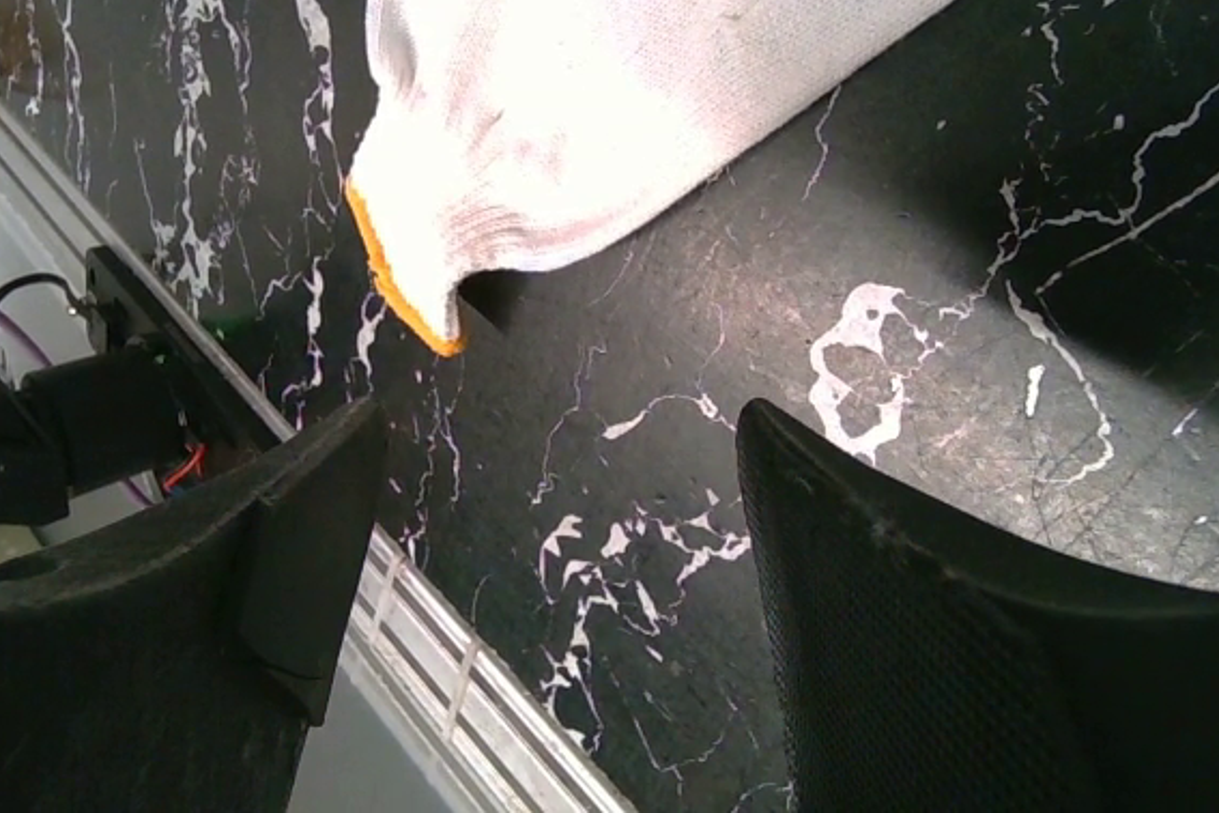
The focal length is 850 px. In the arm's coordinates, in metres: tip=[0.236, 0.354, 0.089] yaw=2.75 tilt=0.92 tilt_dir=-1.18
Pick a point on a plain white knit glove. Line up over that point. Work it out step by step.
Plain white knit glove: pixel (609, 1)
Spot straight below the gripper: (768, 331)
Offset right in the image ≈ -0.043 m
Offset up in the image ≈ 0.075 m
Image right, in the arm's axes = (cos(yaw), sin(yaw)) = (cos(2.75), sin(2.75)) = (-0.924, 0.382)
Image up, in the arm's axes = (-sin(yaw), cos(yaw)) = (-0.382, -0.924)
Move = offset right · image right + offset up · image up = -0.043 · (-0.924, 0.382) + 0.075 · (-0.382, -0.924) = (0.011, -0.086) m
Target = tip + move = (0.236, 0.354) + (0.011, -0.086) = (0.247, 0.268) m
Length of the move = √(0.011² + (-0.086)²) = 0.087 m
Already lined up (within 0.02 m)? 0.087 ≥ 0.02, so no
